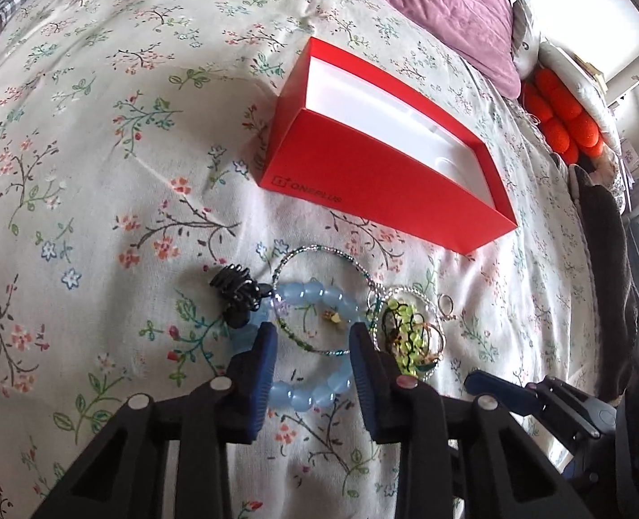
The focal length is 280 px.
Question: Depth of pixel (429, 350) from the viewer in mm? Digits only.
Answer: 163

Question: Depth estimate for the red box at pixel (382, 191), please. (in mm) Digits only.
Answer: 146

Question: Calculate the distance from the bed at pixel (99, 182) to pixel (356, 232). (in mm) Digits only.
Answer: 146

